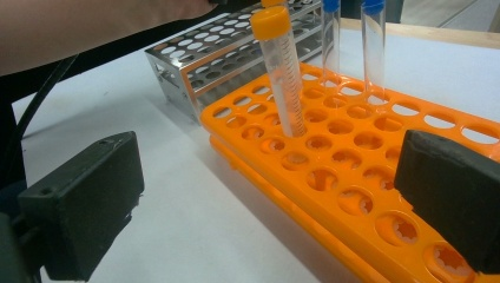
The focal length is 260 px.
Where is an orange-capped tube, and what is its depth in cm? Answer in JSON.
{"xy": [283, 77], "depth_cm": 15.5}
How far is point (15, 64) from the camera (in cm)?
26.2
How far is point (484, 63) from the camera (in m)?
0.289
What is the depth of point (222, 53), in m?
0.276
